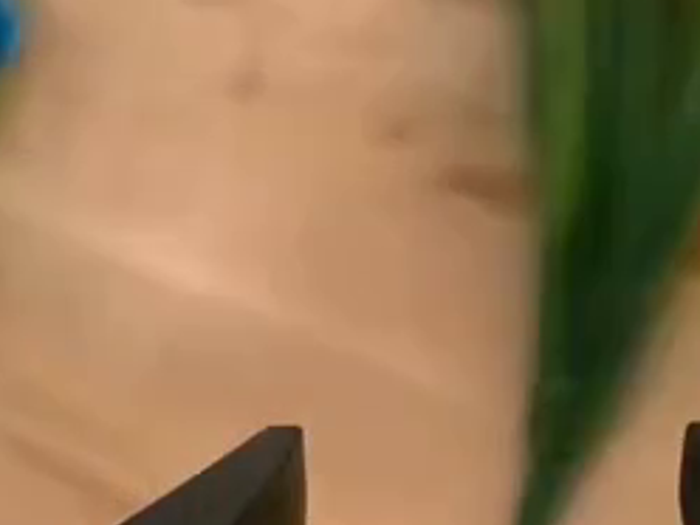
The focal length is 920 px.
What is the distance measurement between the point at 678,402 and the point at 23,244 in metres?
0.207

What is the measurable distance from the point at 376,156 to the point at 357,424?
2.61 inches

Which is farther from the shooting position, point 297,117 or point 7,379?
point 7,379

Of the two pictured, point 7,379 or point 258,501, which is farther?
point 7,379

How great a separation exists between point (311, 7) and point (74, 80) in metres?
0.089

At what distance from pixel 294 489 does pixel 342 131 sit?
150mm

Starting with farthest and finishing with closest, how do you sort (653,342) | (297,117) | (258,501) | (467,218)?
(297,117) > (467,218) > (653,342) > (258,501)

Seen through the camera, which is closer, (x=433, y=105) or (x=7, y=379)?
(x=433, y=105)

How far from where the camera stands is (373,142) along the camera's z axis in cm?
22.9

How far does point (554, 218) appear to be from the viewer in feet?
0.620

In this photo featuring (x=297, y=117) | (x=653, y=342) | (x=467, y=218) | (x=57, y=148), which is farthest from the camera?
(x=57, y=148)

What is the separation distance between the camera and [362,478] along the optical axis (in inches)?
8.75

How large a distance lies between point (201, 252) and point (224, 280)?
0.038 feet

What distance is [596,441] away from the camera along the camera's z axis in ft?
0.624

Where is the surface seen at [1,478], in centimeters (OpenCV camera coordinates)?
(-11.0, 6.9, 29.5)

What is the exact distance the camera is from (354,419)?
0.225m

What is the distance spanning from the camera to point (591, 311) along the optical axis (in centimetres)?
18.5

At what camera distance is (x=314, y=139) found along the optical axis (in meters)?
0.239

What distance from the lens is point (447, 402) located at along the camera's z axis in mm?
212

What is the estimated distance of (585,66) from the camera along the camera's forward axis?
190 millimetres

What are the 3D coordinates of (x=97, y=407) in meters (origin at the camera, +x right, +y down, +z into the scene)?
(-0.074, 0.043, 0.274)

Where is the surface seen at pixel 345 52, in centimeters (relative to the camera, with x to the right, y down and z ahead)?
(0.0, -5.3, 23.6)
